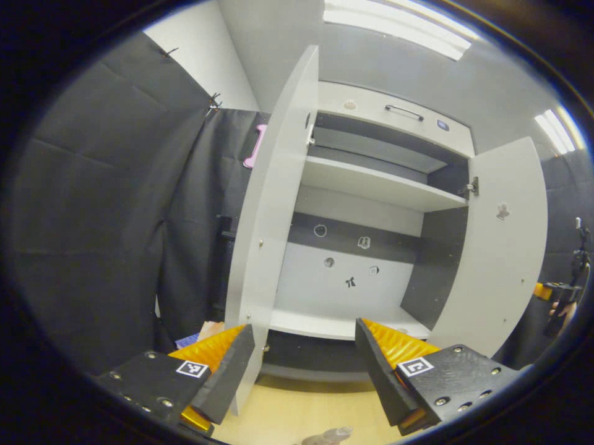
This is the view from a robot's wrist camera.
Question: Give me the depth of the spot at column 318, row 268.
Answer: 27 in

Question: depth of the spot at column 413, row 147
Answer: 20 in

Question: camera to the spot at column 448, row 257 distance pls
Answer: 18 in

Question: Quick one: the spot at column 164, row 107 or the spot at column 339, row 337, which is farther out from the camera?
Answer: the spot at column 164, row 107

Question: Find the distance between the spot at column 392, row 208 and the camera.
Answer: 27 in

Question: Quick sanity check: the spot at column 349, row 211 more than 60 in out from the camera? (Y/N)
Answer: N

